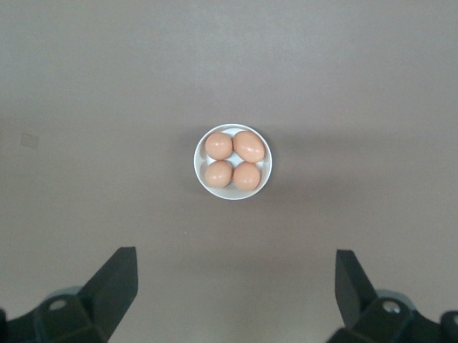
Say whether the egg at (248, 146) is less than 0.2 m from the pincer tips. Reply YES or NO. NO
Horizontal alignment with the bowl at (229, 192) requires moving which way, left or right? Going by the photo, left.
Would the hand remain short of the bowl at (229, 192) following a 0.52 m forward move along its axis? Reply YES or NO. NO
